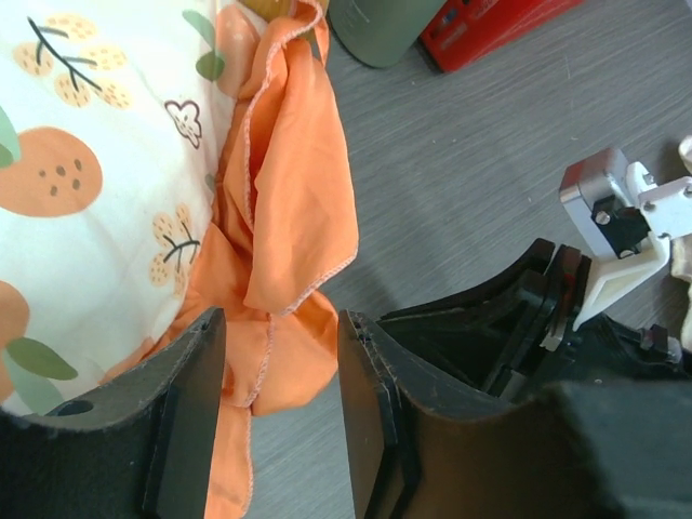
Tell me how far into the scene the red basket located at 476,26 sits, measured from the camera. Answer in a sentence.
The scene depth at the red basket located at 476,26 is 36.8 centimeters.
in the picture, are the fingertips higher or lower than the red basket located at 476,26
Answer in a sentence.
In the picture, the fingertips appear lower than the red basket located at 476,26.
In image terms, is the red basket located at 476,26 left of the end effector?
No.
